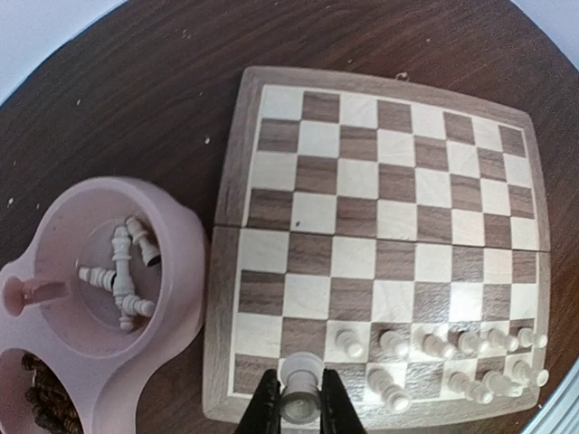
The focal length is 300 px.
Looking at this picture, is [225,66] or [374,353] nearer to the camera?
[374,353]

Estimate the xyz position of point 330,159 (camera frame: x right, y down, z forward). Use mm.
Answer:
(24, -49, 223)

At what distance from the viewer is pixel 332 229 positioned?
0.212 metres

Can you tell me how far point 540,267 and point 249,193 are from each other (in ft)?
0.835

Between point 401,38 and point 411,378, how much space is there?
331 mm

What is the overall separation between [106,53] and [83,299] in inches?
11.11

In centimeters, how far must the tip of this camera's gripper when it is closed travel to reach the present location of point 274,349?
10.9

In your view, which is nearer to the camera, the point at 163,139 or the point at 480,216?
the point at 480,216

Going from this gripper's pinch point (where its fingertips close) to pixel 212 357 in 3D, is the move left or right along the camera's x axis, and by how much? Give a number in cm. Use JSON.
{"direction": "left", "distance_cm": 6.1}

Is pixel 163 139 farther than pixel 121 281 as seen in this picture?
Yes

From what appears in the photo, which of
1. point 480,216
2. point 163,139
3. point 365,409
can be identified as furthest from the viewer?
point 163,139

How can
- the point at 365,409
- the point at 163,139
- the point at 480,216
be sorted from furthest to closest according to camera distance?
the point at 163,139 > the point at 480,216 > the point at 365,409

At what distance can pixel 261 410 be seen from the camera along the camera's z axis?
6.8 cm

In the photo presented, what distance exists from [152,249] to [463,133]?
10.71 inches

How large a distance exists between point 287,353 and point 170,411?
0.121 metres

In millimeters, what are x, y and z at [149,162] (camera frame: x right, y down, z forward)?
(-133, -57, 248)

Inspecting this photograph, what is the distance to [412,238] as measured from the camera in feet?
0.694

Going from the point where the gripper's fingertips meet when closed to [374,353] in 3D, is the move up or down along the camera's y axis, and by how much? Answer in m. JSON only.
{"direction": "down", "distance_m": 0.036}

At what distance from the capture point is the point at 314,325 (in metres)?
0.199

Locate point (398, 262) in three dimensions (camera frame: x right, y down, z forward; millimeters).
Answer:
(71, 26, 208)

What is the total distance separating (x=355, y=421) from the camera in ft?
0.208

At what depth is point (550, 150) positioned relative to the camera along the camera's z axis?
0.259 meters

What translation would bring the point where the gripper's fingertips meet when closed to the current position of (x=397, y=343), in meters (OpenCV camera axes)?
(0.066, 0.026, 0.096)

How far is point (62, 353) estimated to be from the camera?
16.6 cm

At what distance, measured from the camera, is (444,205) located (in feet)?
0.711

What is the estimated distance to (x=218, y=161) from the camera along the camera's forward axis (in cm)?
24.8

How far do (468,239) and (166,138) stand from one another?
270mm
